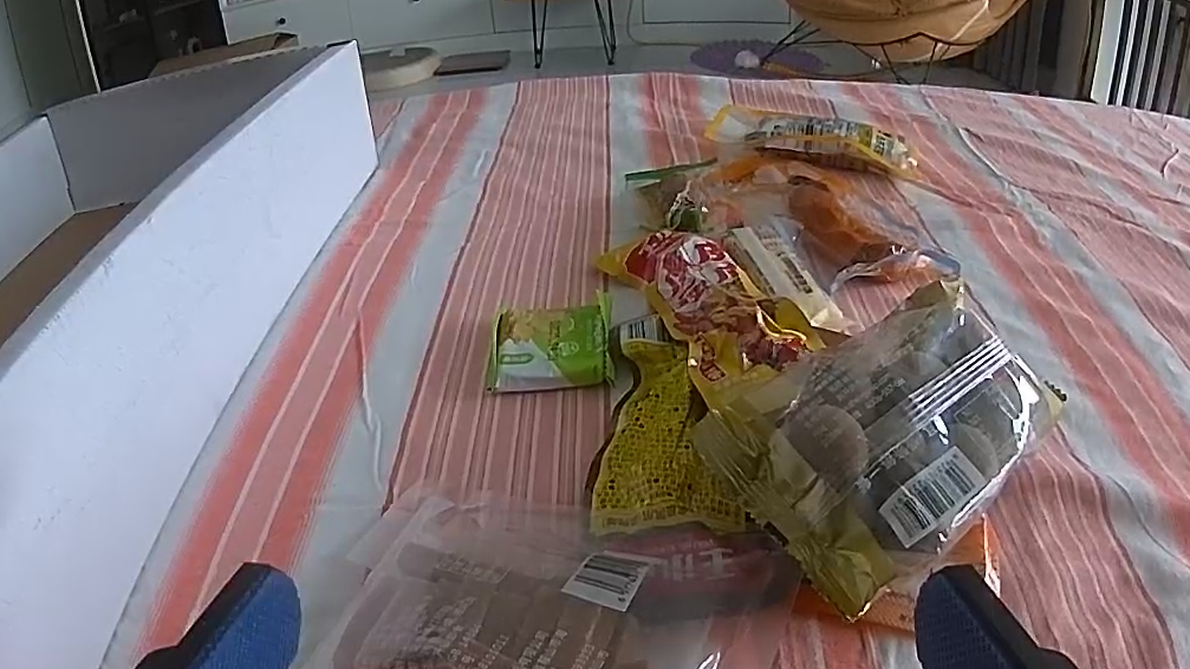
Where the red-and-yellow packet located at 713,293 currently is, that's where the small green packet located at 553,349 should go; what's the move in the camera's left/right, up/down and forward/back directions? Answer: Right by 68 mm, up by 24 mm, back by 7 mm
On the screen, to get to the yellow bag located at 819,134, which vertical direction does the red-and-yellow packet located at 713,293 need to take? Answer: Up
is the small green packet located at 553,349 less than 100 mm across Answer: Yes
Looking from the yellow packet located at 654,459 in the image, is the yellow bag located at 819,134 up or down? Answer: Up
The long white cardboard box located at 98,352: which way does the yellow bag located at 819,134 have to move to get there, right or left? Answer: Left
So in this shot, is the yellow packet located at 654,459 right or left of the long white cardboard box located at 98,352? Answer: Right
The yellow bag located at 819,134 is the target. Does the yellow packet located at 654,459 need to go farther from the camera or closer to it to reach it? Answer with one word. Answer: Farther
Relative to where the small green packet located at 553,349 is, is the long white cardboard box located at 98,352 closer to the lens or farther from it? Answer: Closer
